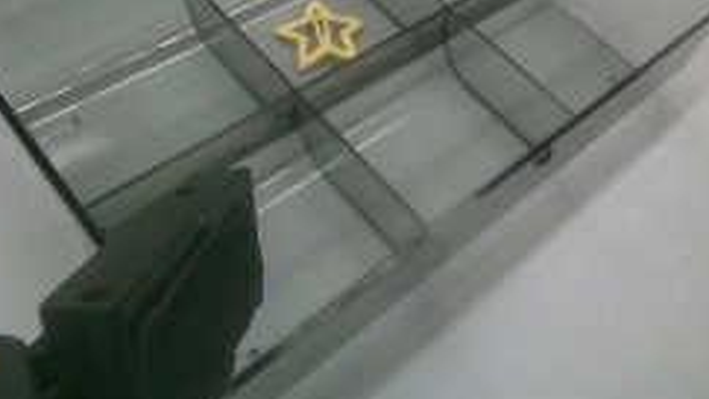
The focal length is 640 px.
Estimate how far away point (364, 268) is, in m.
0.176
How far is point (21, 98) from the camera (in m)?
0.180
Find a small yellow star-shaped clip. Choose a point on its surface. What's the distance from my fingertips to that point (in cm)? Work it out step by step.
Where the fingertips would meet: at (499, 204), depth ≈ 11.4 cm
Small yellow star-shaped clip: at (329, 27), depth ≈ 21.9 cm
Forward = object depth − fingertip depth = 21.9 − 11.4 = 10.5 cm
Right of the fingertips ≈ -5.0 cm
Down from the fingertips ≈ -5.3 cm
Distance = √(forward² + right² + down²) = √(10.5² + (-5.0)² + (-5.3)²) = 12.8 cm
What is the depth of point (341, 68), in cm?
18.4
